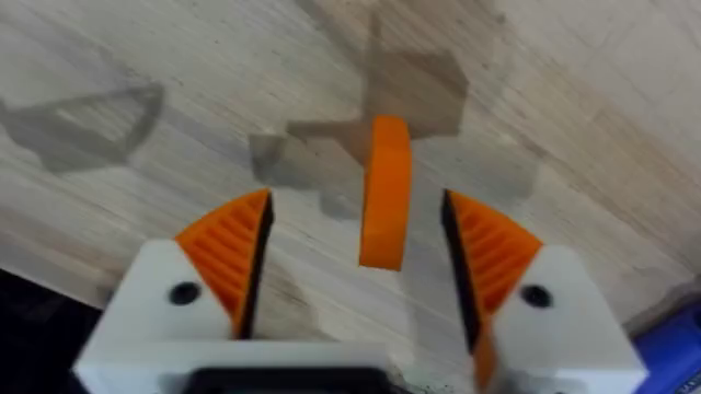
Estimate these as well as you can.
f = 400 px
From the camera, how far is the spot at (54, 184)? Roughly 10.6 inches
Work out how far the spot at (371, 244) is from the camera's viewpoint. Roughly 7.1 inches
How much distance separates the camera from the spot at (319, 104)? Roughly 9.2 inches
Report the depth value at the spot at (684, 31). Roughly 8.2 inches
The spot at (159, 102): less than 20 inches from camera? Yes
Please tell me the depth of the spot at (95, 27) as seen from the camera. Roughly 8.5 inches
